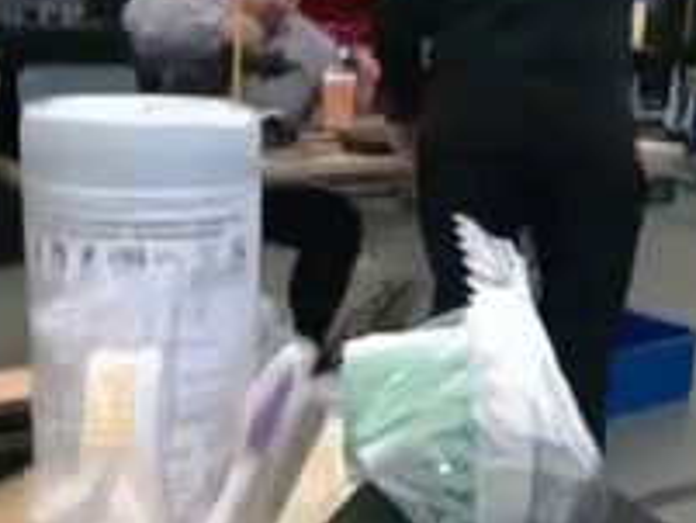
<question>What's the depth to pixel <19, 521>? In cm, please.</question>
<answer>56.4</answer>
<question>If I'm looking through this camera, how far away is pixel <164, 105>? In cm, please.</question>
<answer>52.2</answer>
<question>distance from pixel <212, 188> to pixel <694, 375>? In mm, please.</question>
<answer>3196</answer>
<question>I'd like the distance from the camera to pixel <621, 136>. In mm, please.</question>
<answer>1747</answer>
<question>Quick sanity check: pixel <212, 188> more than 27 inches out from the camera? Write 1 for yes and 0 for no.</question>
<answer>0</answer>
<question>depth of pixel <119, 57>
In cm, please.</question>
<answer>233.4</answer>
